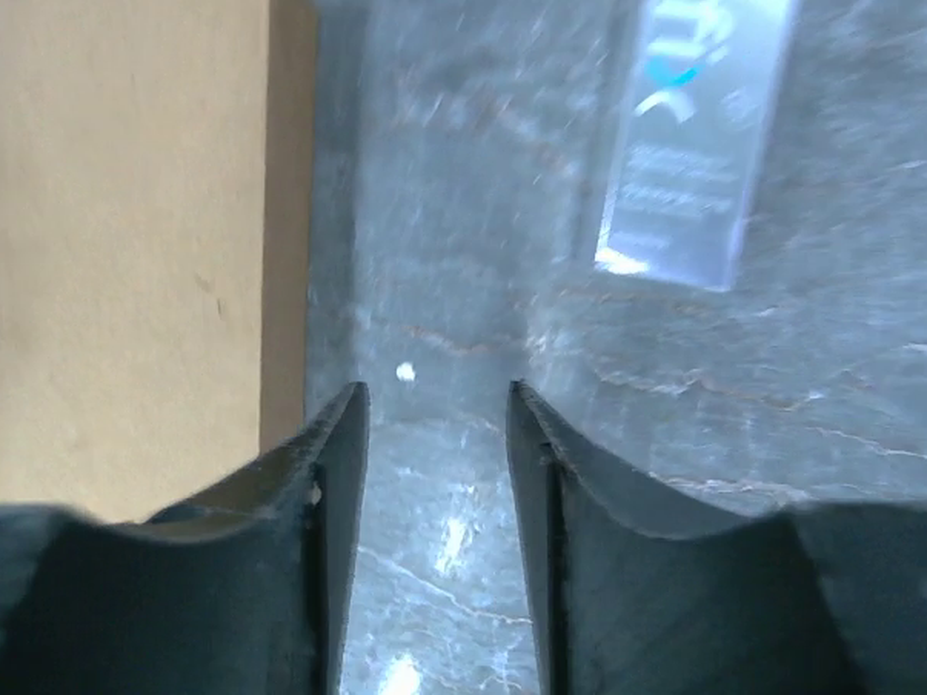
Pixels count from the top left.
from the fingertips, is the silver label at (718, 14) under 0.08 m away
Reply YES or NO.
NO
Which way, and how far, should the hand shift sideways to be centered on the box at (137, 88), in meters? Use signs: + is right.
-0.085
how far do the fingers have to go forward to get to the box at (137, 88)
Measure in meters.
0.083
